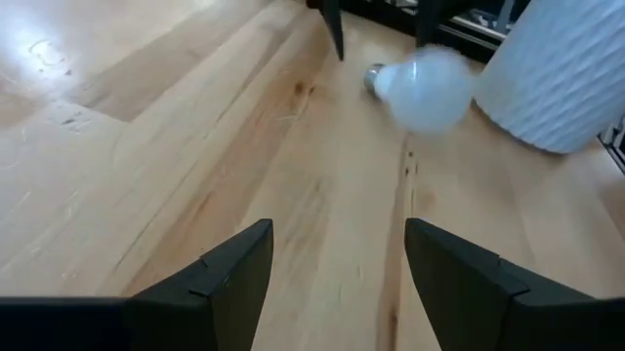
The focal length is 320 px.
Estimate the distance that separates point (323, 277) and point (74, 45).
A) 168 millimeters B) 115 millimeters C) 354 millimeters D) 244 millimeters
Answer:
D
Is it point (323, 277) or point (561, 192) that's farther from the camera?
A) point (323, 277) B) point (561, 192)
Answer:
B
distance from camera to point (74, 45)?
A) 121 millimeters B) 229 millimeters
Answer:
B
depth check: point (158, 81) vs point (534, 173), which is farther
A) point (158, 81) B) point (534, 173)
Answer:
B
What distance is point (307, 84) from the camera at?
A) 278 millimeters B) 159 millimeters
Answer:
A
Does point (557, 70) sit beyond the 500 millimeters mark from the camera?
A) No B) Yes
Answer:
A
